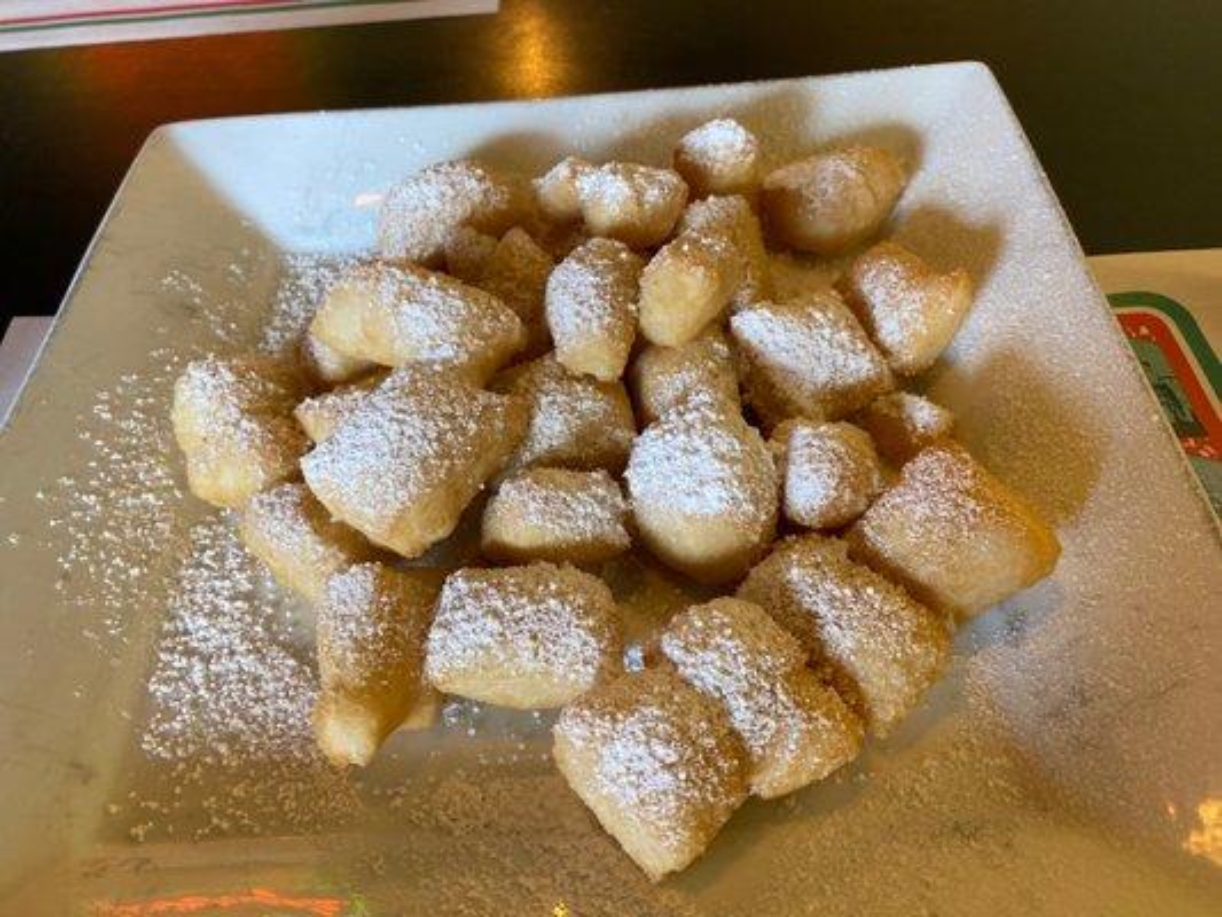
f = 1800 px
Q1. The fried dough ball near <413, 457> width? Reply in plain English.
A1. 4.6 centimetres or so.

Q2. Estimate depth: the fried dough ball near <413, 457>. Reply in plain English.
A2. Roughly 38.4 centimetres from the viewpoint.

